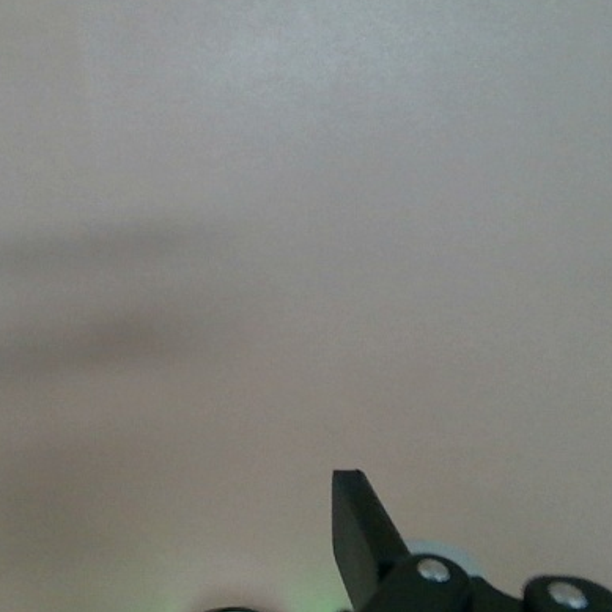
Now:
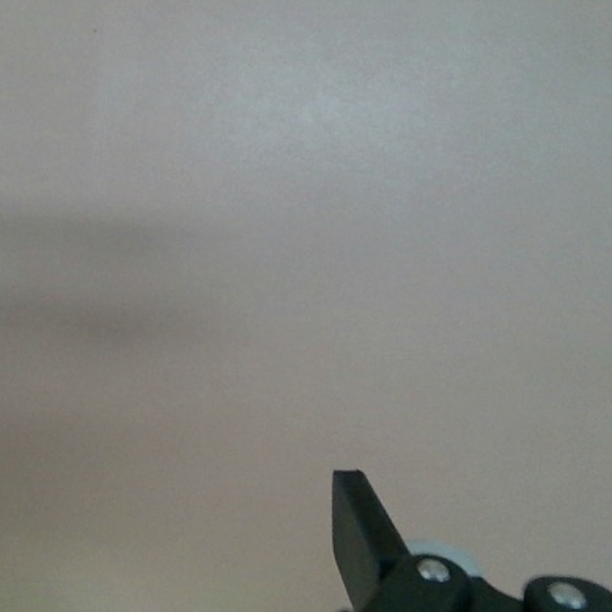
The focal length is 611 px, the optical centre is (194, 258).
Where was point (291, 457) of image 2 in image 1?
[355, 375]
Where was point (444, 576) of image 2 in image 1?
on the gripper
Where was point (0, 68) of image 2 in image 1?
out of view
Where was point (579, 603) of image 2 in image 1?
on the gripper
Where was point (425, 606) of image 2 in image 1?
on the gripper
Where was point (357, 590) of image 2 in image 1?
on the gripper
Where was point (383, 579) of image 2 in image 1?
on the gripper
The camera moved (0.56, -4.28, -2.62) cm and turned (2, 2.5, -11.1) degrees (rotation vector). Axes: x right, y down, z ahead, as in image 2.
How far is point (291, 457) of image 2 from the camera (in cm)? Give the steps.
Match in image 1: (355, 375)
Lens distortion: small
Without the rotation = (355, 375) rotated by (-2, -2.5, 11.1) degrees = (301, 422)
Disparity in y = 422 − 457 = -35 px
Pixels from centre = 422 − 258 = 164 px
Depth = (focal length × move down − pixels from centre × move ahead) ÷ disparity = (611 × (-4.28) − 164 × (-2.62)) ÷ (-35) = (-2615.08 − (-429.68)) ÷ (-35) = -2185.4 ÷ (-35) = 62.4 cm
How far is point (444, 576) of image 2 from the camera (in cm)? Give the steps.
Match in image 1: it moves with the camera, so can't triangulate
Depth ≈ 10.1 cm
